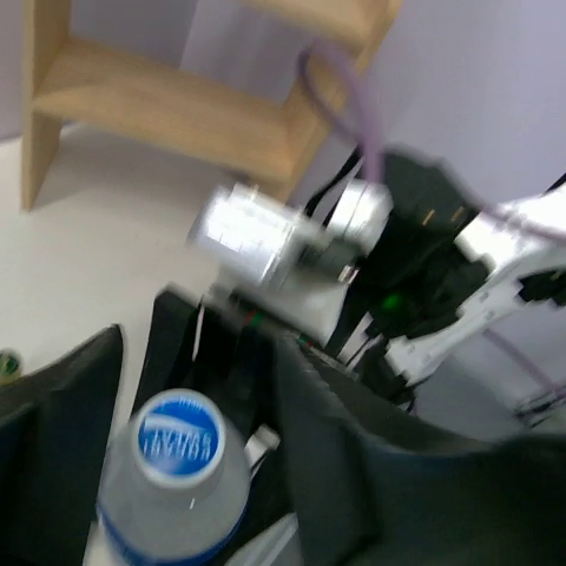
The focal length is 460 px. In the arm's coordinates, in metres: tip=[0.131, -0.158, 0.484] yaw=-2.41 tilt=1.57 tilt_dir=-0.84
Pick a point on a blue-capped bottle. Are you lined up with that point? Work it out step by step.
Blue-capped bottle: at (176, 478)
Where the gripper would land if it went straight down: (68, 564)
Error right in the image ≈ 0.001 m
Error up in the image ≈ -0.037 m (as if seen from straight overhead; perspective puts the point's pixel above the landing spot)
Image right, in the arm's axes = (cos(yaw), sin(yaw)) = (cos(-2.41), sin(-2.41)) = (-0.744, -0.668)
Image up, in the arm's axes = (-sin(yaw), cos(yaw)) = (0.668, -0.744)
Move = error right × image right + error up × image up = 0.001 × (-0.744, -0.668) + (-0.037) × (0.668, -0.744) = (-0.025, 0.027) m
Goal = tip + move = (0.131, -0.158) + (-0.025, 0.027) = (0.106, -0.131) m
Length of the move = √((-0.025)² + 0.027²) = 0.037 m
Lined up (within 0.02 m)? 0.037 ≥ 0.02, so no
